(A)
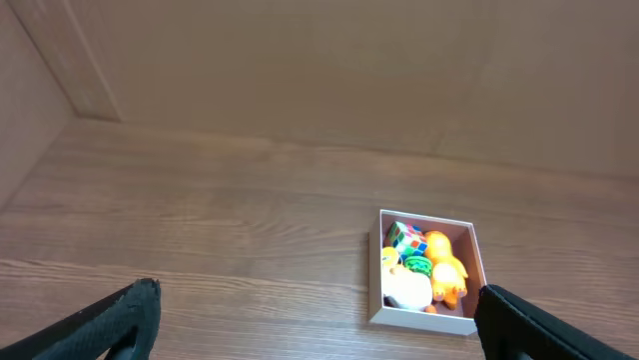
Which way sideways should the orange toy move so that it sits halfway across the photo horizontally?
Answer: left
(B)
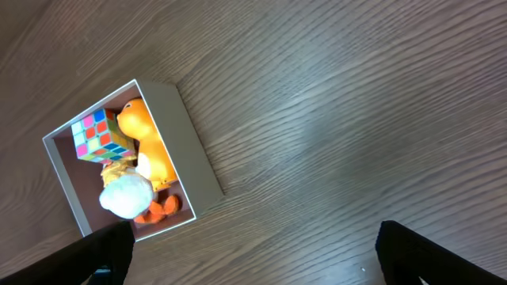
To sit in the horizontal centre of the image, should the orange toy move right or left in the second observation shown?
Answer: right
